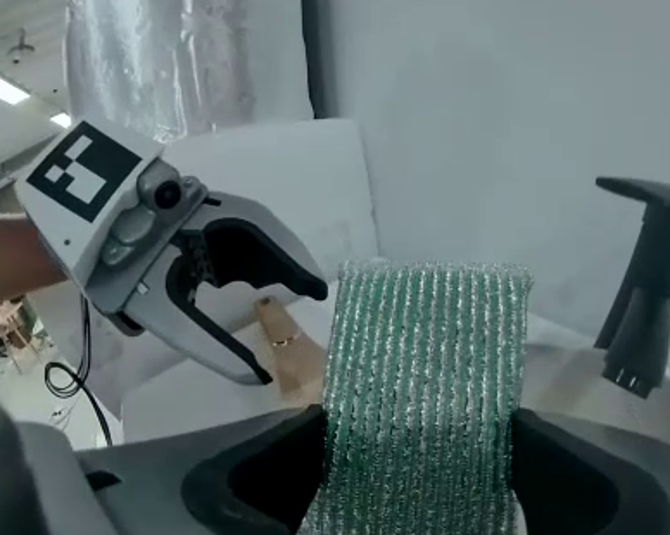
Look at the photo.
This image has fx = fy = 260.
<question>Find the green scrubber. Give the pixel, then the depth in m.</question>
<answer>425,392, 0.079 metres</answer>
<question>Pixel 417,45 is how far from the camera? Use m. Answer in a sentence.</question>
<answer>Measured from the camera, pixel 417,45 is 0.275 metres away.</answer>
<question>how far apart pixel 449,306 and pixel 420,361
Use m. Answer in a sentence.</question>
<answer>The distance separating pixel 449,306 and pixel 420,361 is roughly 0.023 metres.</answer>
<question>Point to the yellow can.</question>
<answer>The camera can't see the yellow can from here.</answer>
